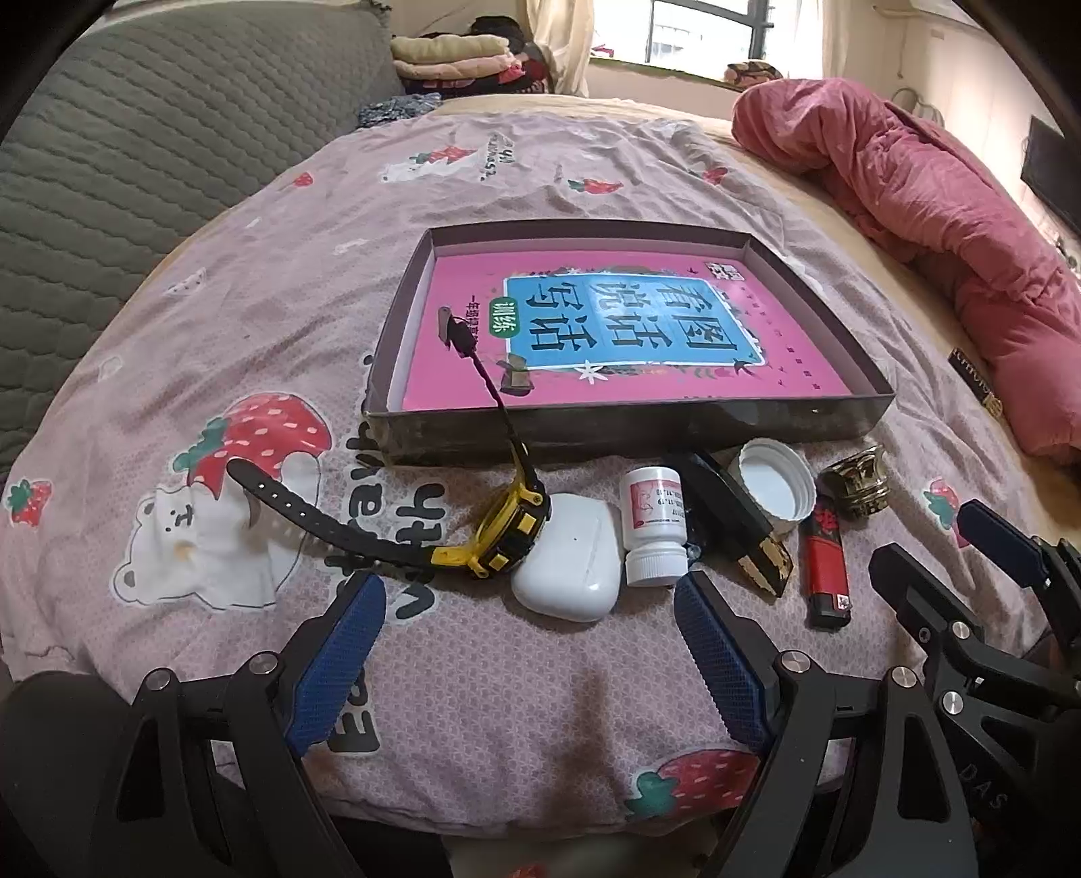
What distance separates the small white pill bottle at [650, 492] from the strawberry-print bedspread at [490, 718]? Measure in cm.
11.0cm
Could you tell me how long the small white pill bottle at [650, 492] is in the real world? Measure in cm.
4.8cm
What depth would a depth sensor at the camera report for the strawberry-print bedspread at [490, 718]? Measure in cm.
13.9cm
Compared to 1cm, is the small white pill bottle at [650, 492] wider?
Yep
